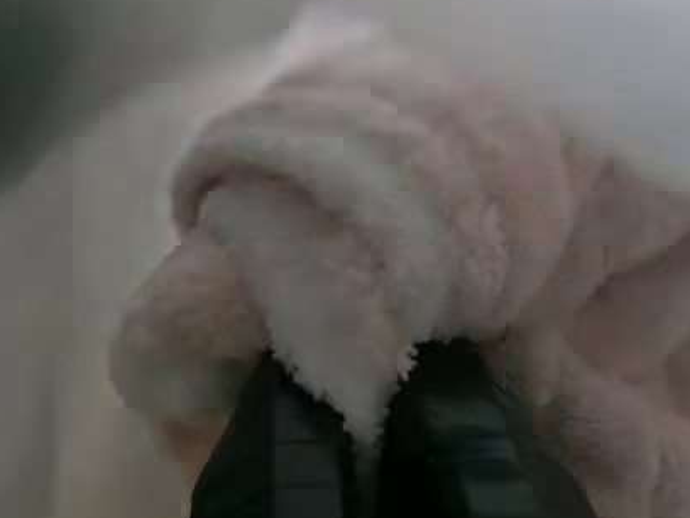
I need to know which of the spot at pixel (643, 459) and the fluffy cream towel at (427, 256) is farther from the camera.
The spot at pixel (643, 459) is the more distant one.
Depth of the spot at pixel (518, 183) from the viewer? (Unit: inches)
Roughly 3.1 inches.
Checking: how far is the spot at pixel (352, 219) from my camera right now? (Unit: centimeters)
Looks like 6.9 centimeters.
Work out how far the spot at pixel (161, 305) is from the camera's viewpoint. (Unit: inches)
That's 3.0 inches.
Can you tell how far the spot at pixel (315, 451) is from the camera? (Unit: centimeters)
Approximately 6.0 centimeters.
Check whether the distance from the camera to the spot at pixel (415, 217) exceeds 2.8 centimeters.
Yep.
